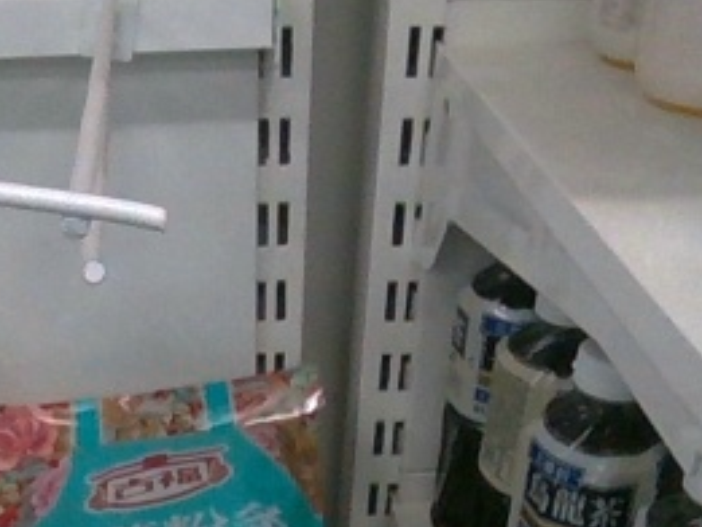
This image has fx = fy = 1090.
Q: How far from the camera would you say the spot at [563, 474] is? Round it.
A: 47 centimetres, roughly.
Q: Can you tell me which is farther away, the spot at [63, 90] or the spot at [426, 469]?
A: The spot at [426, 469] is more distant.
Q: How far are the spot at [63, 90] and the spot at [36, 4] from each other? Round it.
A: Roughly 6 centimetres in a straight line.
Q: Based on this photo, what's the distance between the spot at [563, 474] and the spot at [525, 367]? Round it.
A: Around 7 centimetres.
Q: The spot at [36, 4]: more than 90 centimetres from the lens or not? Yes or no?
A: no
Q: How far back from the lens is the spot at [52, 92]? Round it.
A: About 54 centimetres from the camera.
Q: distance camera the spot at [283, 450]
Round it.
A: The camera is 58 centimetres from the spot at [283, 450].
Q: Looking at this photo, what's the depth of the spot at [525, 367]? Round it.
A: About 53 centimetres.
